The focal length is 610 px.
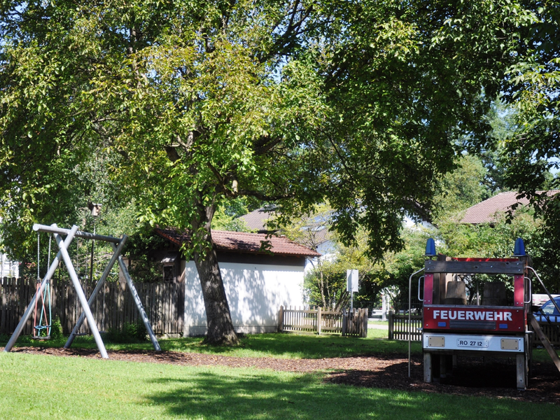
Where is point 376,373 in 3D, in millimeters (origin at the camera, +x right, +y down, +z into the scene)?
(1986, 3348, 12508)

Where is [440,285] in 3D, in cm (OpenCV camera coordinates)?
(310, 145, 1177)

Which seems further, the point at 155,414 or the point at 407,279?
the point at 407,279

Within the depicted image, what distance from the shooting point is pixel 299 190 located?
17.3m

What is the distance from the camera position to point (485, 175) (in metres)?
69.2

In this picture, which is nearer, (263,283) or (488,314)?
(488,314)

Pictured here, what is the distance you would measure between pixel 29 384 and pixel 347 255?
2814 cm

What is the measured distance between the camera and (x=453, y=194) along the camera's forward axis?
49844 millimetres

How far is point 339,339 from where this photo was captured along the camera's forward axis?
22.6 metres

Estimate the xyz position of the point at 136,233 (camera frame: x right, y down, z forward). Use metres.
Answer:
(-5.47, 0.90, 23.33)

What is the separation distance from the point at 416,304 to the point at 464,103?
1991 cm

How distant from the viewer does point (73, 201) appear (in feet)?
59.4

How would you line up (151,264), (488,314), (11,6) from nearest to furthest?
(488,314)
(11,6)
(151,264)

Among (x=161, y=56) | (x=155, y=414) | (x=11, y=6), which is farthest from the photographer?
(x=11, y=6)

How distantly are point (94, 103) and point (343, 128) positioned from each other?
20.6ft

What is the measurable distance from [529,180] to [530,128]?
146 centimetres

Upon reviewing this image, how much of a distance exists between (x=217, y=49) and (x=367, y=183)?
616 cm

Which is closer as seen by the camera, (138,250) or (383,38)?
(383,38)

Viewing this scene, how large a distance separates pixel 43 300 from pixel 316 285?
26273mm

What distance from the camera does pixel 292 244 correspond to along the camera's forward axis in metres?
28.7

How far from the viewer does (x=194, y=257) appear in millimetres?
18234

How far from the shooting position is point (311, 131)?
14.3m

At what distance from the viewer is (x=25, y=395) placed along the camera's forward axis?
8320 millimetres
